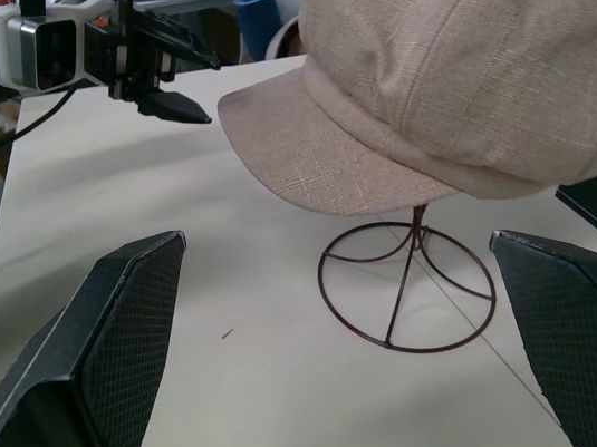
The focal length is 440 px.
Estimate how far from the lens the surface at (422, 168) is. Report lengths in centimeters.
21.1
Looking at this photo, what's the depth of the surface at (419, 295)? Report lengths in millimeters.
379
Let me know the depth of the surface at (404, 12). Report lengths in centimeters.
18.6
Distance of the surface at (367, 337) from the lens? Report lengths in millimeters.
343
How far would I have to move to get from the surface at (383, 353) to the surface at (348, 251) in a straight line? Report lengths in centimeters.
10.8
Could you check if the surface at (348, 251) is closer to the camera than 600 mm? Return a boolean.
true
